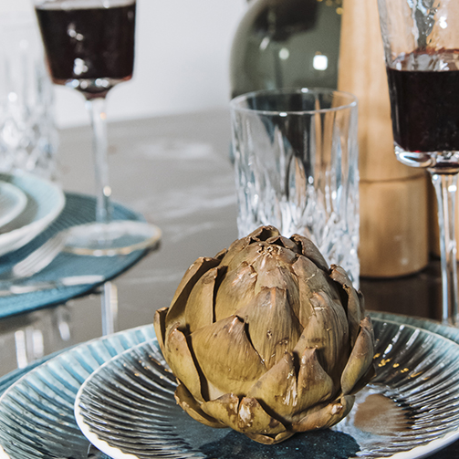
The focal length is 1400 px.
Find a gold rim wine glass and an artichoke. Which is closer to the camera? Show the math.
Gold rim wine glass: at (452, 70), depth ≈ 77.3 cm
Artichoke: at (266, 338), depth ≈ 64.7 cm
Depths: 64.7 < 77.3
Answer: artichoke
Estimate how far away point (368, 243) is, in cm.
90.5
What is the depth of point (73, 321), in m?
0.847
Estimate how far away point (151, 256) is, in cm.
95.8
